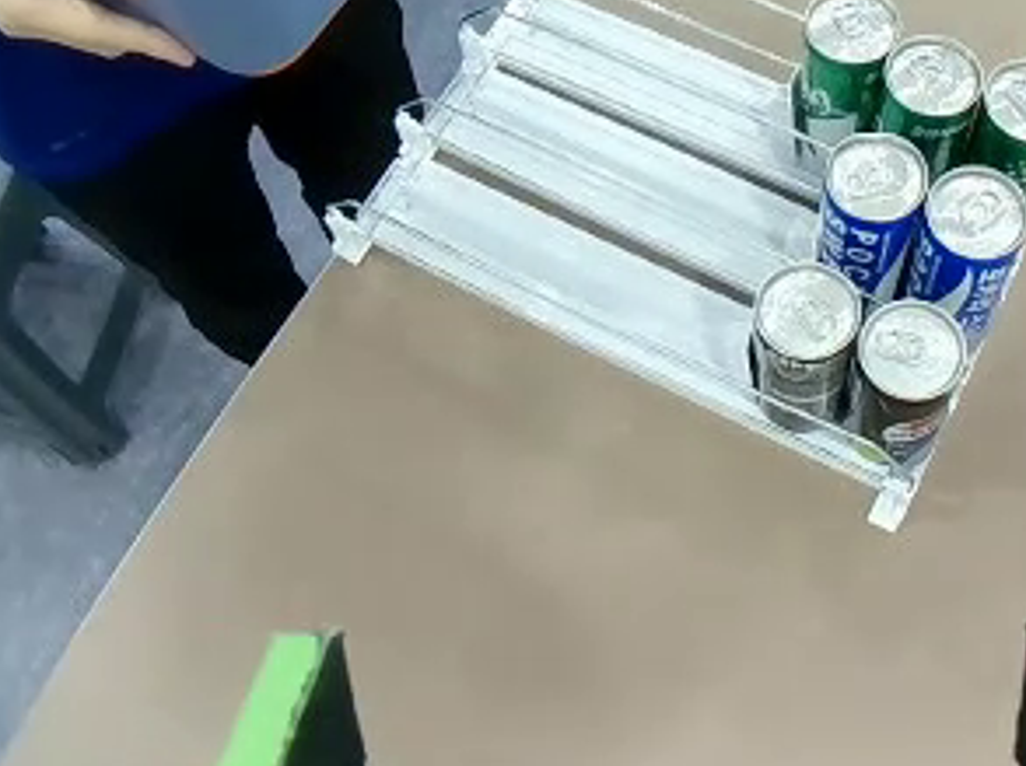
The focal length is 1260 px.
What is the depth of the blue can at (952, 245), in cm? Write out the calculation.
Real size ≈ 5.1 cm
Edges: (918, 234), (1015, 266)
Apparent size = √((1015 - 918)² + (266 - 234)²) = 102 px
Distance = focal length · real size / apparent size = 1260 · 5.1 / 102 = 63.0 cm
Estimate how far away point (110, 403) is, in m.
1.662
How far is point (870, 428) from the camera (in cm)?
65.0
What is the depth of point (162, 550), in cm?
68.3
